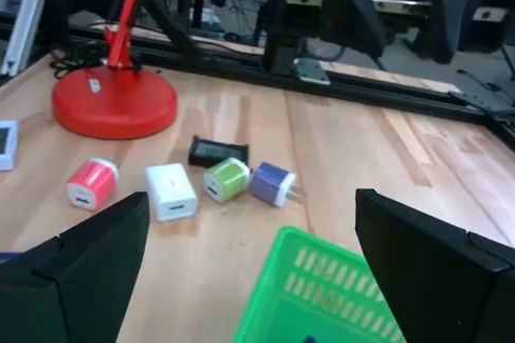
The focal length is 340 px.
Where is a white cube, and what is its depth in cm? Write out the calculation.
Pixel: (171, 194)
Opposite edges: (167, 165), (177, 218)
Span in pixels = sqrt((177 - 167)^2 + (218 - 165)^2) = 54 px
Real span: about 4.9 cm
Depth = focal length * real span / span in pixels = 340 * 4.9 / 54 = 30.9 cm
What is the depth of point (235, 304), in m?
0.243
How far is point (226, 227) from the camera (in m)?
0.299
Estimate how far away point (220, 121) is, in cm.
44.4
